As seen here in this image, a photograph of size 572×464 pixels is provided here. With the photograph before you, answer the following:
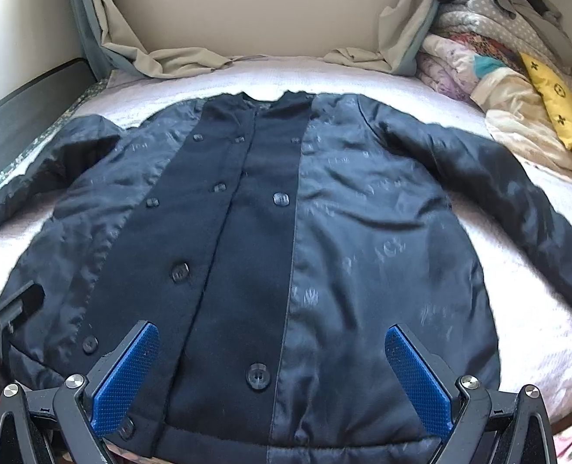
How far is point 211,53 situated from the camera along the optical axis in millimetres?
851

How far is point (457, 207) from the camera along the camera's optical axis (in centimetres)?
27.5

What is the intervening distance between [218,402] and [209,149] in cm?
31.4

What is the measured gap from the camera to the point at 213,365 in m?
0.150

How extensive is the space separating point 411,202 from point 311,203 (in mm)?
102

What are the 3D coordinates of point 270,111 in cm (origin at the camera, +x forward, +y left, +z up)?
(45.5, 2.5, 21.7)

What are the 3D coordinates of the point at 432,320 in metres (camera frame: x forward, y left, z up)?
(0.163, -0.104, -0.060)

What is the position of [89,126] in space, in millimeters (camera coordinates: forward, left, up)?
(347, 328, 188)

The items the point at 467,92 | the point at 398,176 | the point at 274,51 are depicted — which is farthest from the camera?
the point at 274,51

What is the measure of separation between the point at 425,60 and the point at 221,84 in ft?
2.249

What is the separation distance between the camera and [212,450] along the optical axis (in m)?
0.114

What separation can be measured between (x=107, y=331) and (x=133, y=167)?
23.3cm

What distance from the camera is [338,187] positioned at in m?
0.274

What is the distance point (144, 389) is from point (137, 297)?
0.075 meters

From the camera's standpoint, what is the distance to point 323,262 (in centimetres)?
20.5

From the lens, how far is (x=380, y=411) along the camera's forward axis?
126 mm

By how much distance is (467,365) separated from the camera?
5.37 inches

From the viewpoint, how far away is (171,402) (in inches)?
5.15

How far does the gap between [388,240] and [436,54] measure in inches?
31.55

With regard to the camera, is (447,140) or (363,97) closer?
(447,140)

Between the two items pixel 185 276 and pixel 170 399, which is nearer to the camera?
pixel 170 399

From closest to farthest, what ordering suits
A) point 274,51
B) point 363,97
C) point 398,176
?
point 398,176
point 363,97
point 274,51

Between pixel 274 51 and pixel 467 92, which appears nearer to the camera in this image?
pixel 467 92
